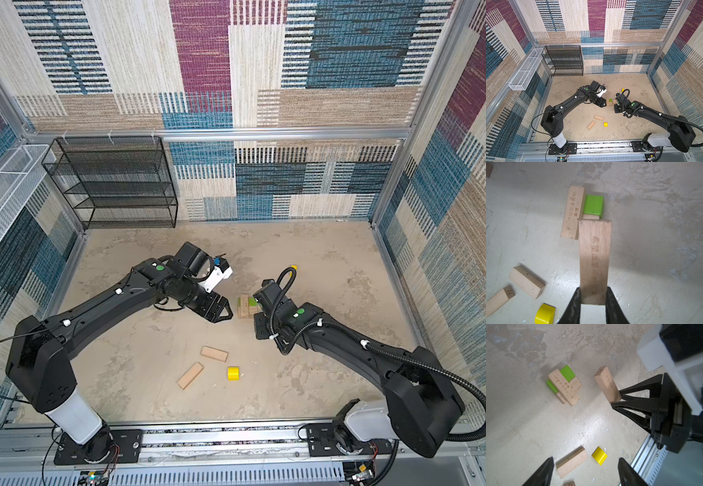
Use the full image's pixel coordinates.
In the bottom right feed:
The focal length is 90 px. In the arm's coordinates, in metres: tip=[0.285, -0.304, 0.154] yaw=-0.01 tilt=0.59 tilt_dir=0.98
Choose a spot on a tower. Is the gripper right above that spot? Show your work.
Tower: pixel (576, 385)
Going straight down, the gripper lands at: (565, 425)
Error right in the image ≈ 0.021 m
Error up in the image ≈ 0.089 m
Image right, in the arm's axes = (cos(yaw), sin(yaw)) = (cos(-0.01), sin(-0.01)) = (1.000, -0.010)
Image up, in the arm's axes = (-sin(yaw), cos(yaw)) = (0.010, 1.000)
Move = error right × image right + error up × image up = 0.021 × (1.000, -0.010) + 0.089 × (0.010, 1.000) = (0.022, 0.089) m
New position = tip + move = (0.285, -0.304) + (0.022, 0.089) = (0.307, -0.215) m
Distance to move = √(0.022² + 0.089²) = 0.092 m
Lined up (within 0.02 m)? 0.092 ≥ 0.02, so no
